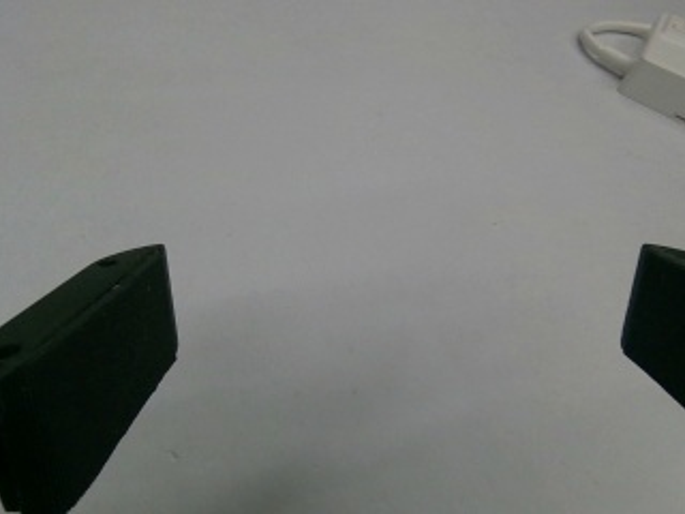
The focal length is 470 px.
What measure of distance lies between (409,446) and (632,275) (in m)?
0.125

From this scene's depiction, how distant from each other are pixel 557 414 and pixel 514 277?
2.12 inches

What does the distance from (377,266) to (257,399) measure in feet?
0.211

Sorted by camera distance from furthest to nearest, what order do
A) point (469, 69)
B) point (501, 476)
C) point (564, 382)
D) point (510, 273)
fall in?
1. point (469, 69)
2. point (510, 273)
3. point (564, 382)
4. point (501, 476)

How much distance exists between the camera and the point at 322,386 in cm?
14.3

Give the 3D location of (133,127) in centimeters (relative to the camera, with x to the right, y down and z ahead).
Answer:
(-8.6, -5.4, 19.7)

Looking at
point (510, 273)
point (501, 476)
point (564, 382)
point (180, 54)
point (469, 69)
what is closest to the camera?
point (501, 476)

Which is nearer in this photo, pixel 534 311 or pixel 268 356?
pixel 268 356

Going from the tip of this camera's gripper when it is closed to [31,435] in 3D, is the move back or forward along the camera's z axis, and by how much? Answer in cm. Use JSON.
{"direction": "back", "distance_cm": 5.3}

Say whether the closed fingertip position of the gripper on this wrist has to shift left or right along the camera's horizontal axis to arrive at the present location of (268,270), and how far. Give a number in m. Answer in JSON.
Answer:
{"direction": "left", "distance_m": 0.042}

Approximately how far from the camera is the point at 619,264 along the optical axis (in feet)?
0.632

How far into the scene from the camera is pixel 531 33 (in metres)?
0.307

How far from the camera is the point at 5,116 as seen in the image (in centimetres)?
18.9

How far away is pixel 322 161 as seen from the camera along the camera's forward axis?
201 mm

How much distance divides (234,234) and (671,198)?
0.702 feet

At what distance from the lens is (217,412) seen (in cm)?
13.5

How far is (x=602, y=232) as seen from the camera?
20.3 centimetres

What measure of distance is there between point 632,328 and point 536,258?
103 mm

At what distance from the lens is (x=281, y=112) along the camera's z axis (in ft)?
0.711

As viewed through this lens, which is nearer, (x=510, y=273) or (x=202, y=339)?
(x=202, y=339)

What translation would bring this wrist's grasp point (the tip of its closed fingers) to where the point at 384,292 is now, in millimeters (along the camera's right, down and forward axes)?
(-1, 11, 56)

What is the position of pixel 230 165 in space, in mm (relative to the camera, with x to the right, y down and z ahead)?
(-45, -37, 192)

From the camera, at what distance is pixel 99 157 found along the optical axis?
0.603ft

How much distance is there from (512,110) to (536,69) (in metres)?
0.054

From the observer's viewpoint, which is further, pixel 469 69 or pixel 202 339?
pixel 469 69

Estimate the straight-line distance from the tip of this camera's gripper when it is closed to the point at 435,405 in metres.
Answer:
0.058

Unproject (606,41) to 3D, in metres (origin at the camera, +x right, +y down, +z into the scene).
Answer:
(0.189, -0.154, 0.320)
